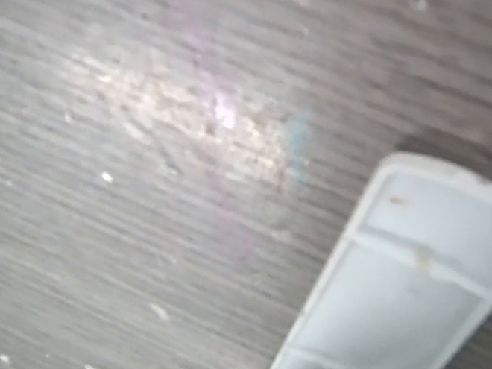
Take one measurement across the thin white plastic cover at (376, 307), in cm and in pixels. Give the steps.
True size ≈ 2.5 cm
Opposite edges: (325, 265), (444, 364)
Apparent size = √((444 − 325)² + (364 − 265)²) = 155 px
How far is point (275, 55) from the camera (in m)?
0.071
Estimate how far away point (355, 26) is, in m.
0.066
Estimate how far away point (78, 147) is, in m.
0.086
